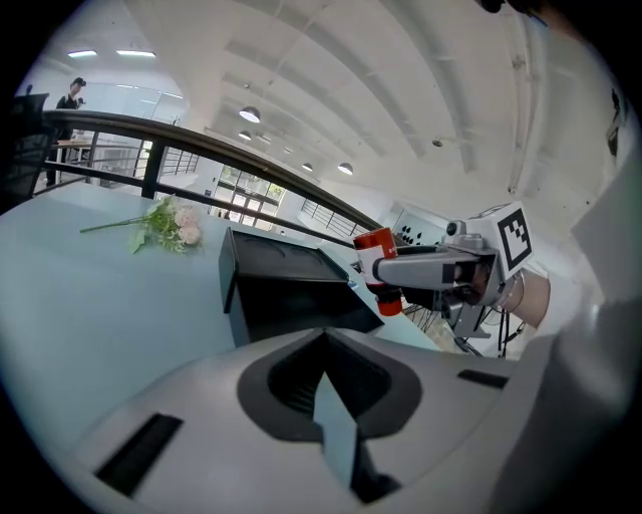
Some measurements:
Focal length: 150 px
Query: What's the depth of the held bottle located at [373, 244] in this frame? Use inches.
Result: 5.9 in.
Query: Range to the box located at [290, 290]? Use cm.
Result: 24.6 cm.
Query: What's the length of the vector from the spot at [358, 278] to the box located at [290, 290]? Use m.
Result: 0.413 m.
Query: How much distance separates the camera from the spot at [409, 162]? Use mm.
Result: 3804 mm.
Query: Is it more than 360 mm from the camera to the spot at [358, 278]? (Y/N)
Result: Y.
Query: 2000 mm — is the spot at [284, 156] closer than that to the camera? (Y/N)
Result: N.
